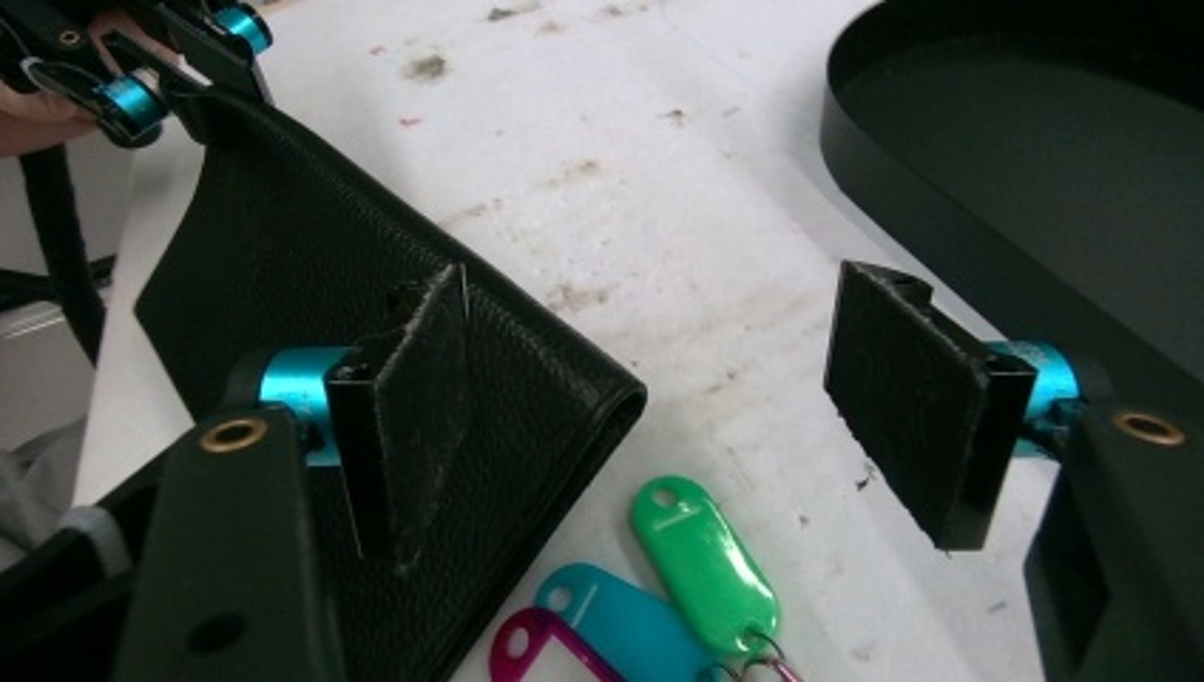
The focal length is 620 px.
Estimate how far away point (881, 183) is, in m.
0.207
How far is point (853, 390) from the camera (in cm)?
10.2
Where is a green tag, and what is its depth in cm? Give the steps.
Position in the image: (719, 589)
Endpoints: (649, 483), (757, 646)
Size in the image = sqrt((757 - 649)^2 + (646 - 483)^2) = 196 px
Physical size ≈ 4.6 cm
Distance = focal length * physical size / size in the image = 620 * 4.6 / 196 = 14.6 cm
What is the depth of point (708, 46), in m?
0.317
